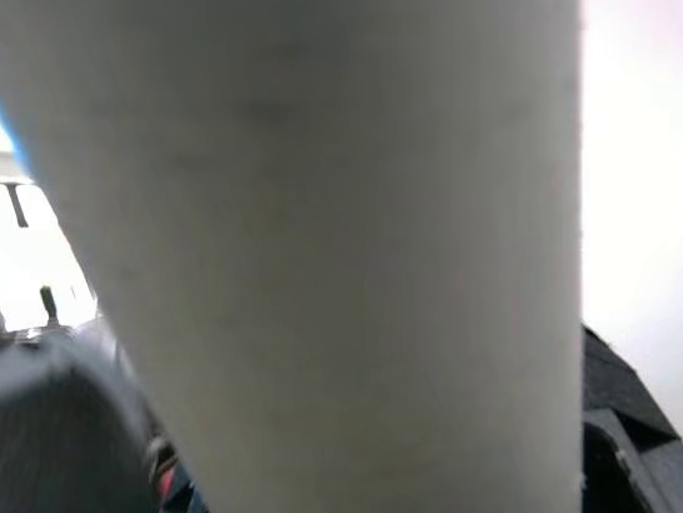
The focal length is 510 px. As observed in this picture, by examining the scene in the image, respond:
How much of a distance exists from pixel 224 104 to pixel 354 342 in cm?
2.5

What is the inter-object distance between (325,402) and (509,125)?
33 mm

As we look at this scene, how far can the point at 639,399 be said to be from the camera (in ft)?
0.216

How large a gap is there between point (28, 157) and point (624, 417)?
75 millimetres

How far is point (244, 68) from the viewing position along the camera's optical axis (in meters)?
0.041

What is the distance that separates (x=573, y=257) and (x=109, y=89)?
0.050 meters

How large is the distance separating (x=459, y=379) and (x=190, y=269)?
0.097ft

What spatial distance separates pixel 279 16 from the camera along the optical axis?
41mm

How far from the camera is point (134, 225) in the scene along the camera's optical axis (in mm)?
49

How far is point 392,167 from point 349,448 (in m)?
0.031

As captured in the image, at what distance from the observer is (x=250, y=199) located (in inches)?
1.75

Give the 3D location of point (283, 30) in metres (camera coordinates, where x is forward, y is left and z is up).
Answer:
(0.041, 0.005, 0.018)

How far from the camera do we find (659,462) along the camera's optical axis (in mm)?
60

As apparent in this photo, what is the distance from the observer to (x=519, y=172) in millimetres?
48

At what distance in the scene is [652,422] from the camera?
0.206ft

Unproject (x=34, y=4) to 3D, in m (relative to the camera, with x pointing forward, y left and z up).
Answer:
(0.042, 0.026, 0.021)

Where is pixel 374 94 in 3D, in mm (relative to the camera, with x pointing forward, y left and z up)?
(43, -3, 14)

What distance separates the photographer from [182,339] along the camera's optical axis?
0.173 feet
